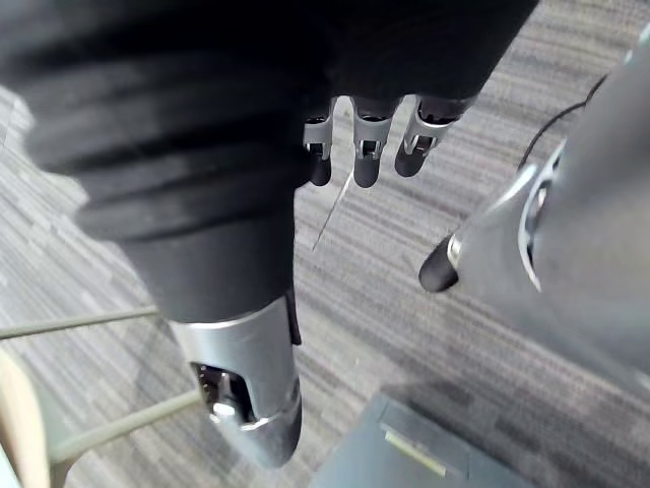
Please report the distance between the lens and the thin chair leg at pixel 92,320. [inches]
Approx. 27.6 inches.
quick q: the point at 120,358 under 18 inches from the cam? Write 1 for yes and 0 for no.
0
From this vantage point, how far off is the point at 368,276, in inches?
Approx. 24.3 inches.
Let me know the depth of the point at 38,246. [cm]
Approx. 113.9 centimetres.
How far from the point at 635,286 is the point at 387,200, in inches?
Approx. 20.5 inches.
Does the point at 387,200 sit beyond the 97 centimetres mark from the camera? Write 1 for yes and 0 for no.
0
